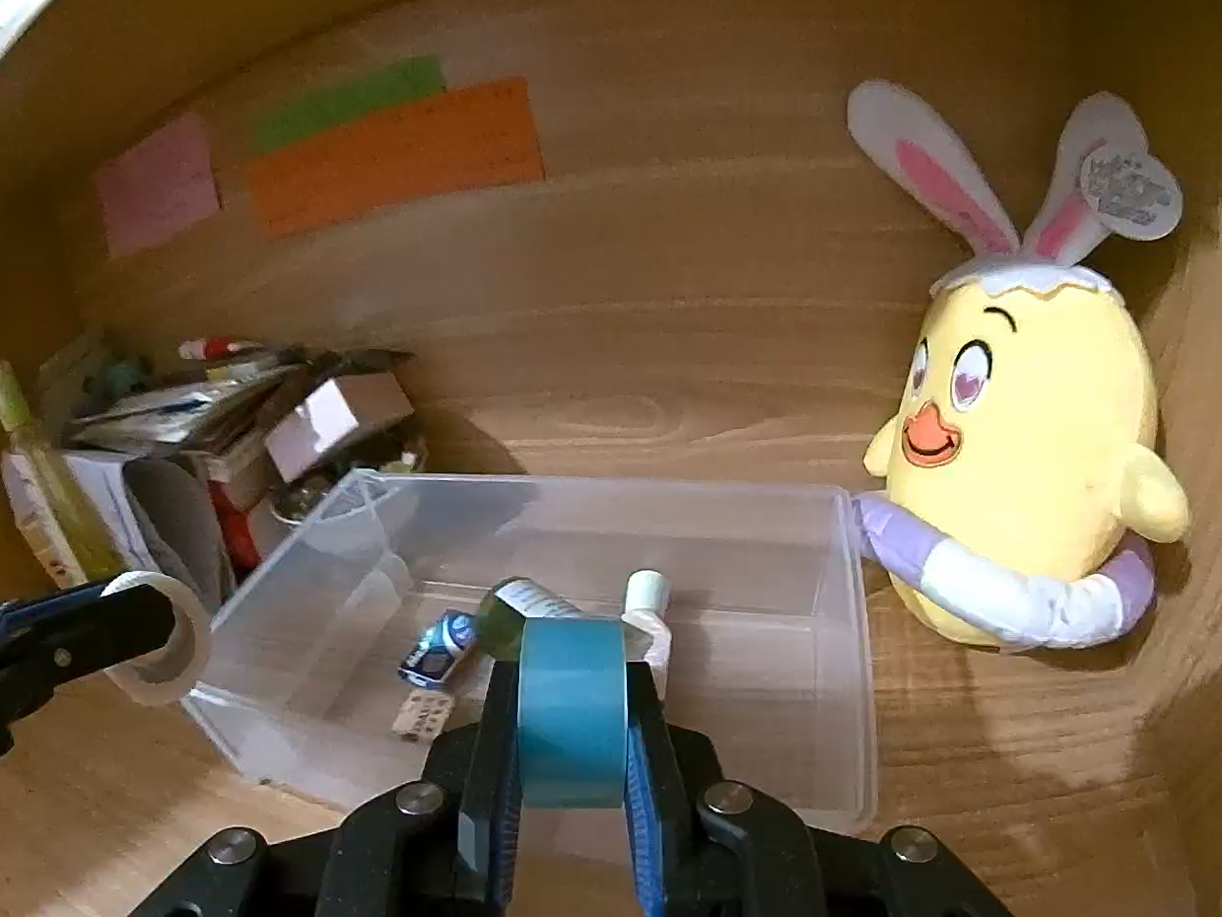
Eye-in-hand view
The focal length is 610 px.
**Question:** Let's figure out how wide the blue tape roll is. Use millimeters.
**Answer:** The width across the blue tape roll works out to 18 mm.

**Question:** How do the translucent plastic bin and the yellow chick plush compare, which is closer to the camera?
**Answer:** The nearer to the camera, of the translucent plastic bin and the yellow chick plush, is the yellow chick plush.

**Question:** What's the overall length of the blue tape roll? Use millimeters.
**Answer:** A ruler laid along the blue tape roll would read about 35 mm.

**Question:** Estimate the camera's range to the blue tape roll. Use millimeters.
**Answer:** The blue tape roll lies at roughly 107 mm from the camera.

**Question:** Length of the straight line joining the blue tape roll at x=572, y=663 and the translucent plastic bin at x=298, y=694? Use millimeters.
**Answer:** The straight-line distance between the blue tape roll at x=572, y=663 and the translucent plastic bin at x=298, y=694 is 224 mm.

